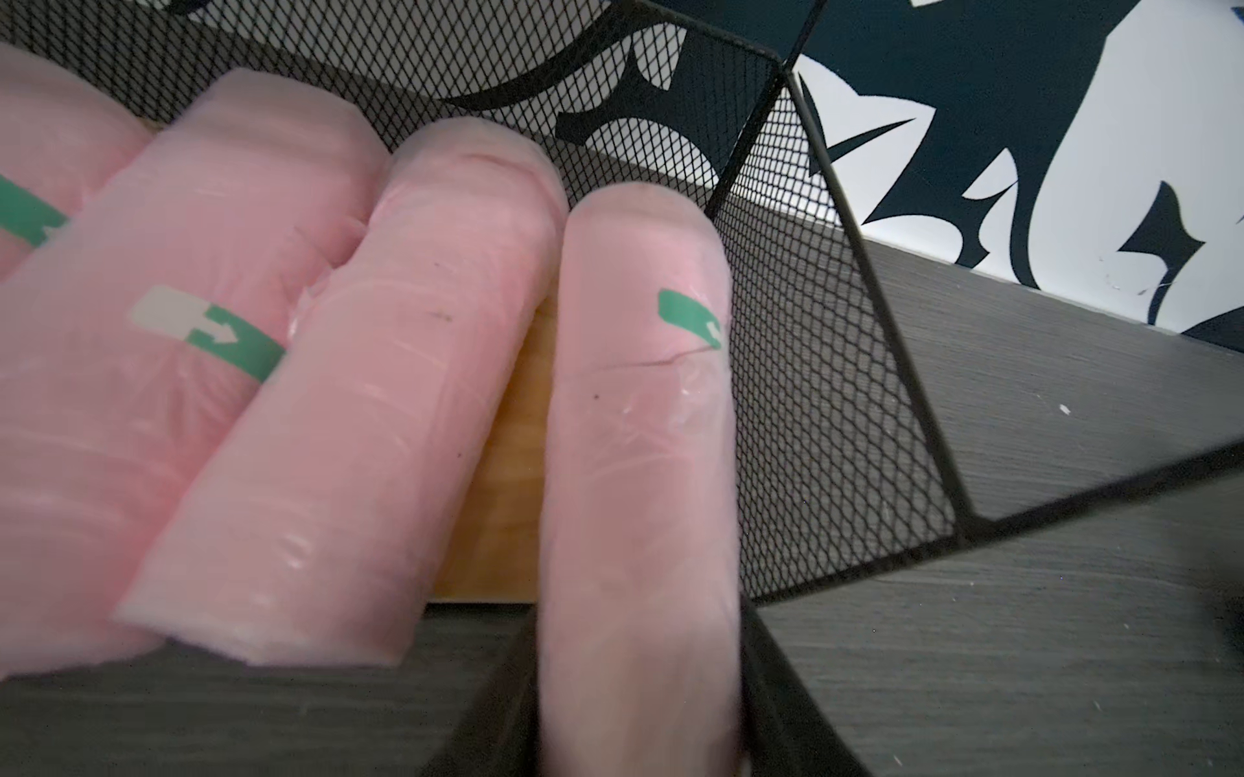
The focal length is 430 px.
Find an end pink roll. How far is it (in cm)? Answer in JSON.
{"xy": [291, 564], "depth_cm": 7.5}
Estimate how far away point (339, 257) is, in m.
0.121
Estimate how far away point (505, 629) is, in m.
0.126
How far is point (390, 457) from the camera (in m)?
0.088
